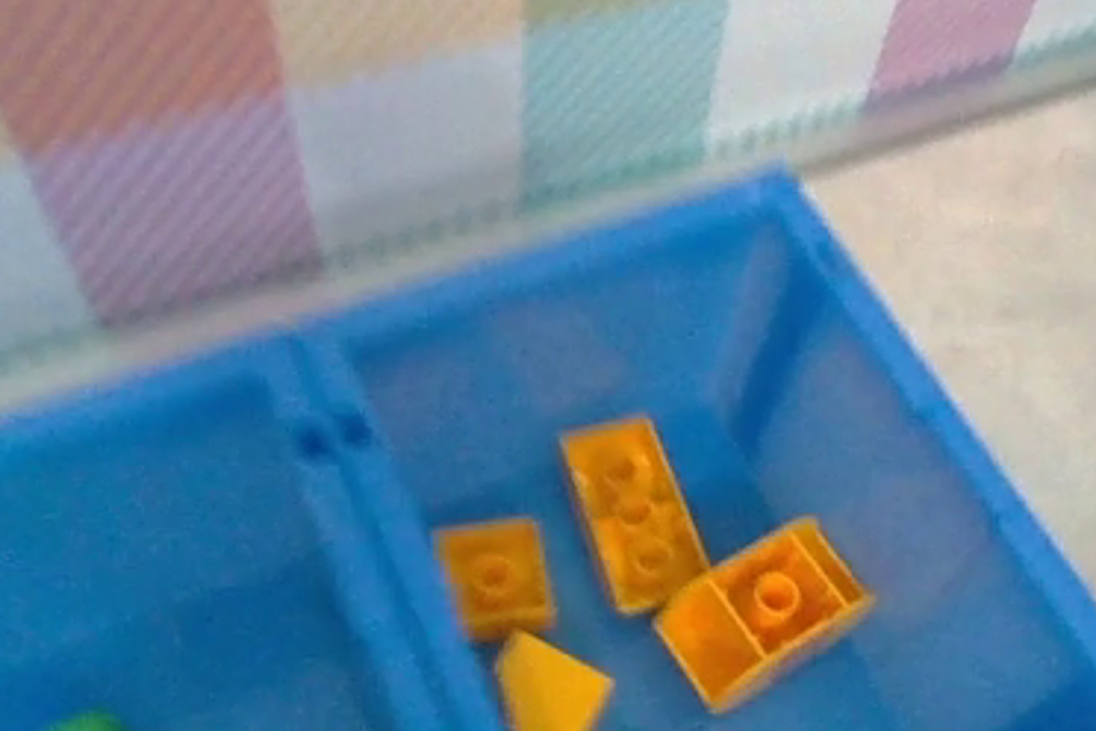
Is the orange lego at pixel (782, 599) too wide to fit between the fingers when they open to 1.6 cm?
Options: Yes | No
Yes
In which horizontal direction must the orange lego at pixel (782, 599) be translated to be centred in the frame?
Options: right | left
left
